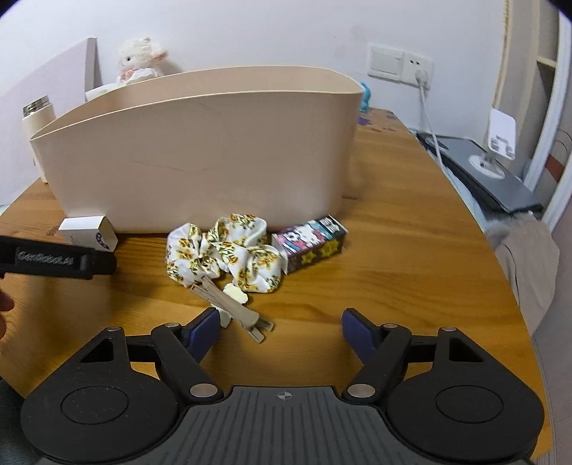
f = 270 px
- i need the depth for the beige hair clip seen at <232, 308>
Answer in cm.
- 16.0 cm.
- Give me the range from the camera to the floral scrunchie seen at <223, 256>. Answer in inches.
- 6.9 in.
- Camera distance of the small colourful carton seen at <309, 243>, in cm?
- 18.2 cm.
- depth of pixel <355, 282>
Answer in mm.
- 189 mm.
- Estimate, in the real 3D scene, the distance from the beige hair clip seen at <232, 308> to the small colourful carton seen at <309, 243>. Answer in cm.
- 6.7 cm.
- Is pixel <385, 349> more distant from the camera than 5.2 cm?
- Yes.
